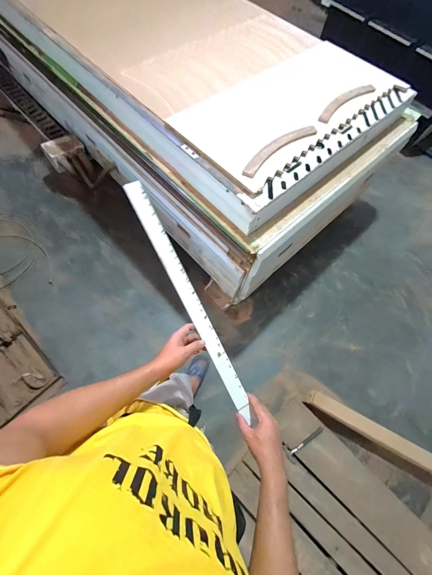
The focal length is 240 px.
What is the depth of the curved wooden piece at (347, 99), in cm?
117.2
